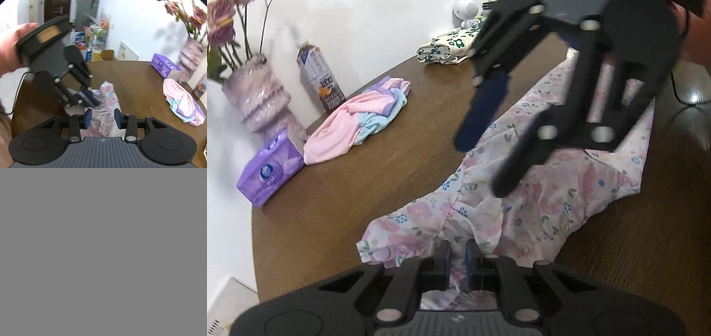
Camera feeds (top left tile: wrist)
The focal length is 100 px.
[INFO] point-to-point distance the spot at pixel (43, 87)–the garment seen at (110, 98): 0.149m
[INFO] proximity winner the spot at pixel (43, 17) vs the garment seen at (110, 98): the garment seen at (110, 98)
[INFO] camera depth of the spot at pixel (99, 33): 1.459m
[INFO] the spot at pixel (124, 31) z-depth: 1.057m
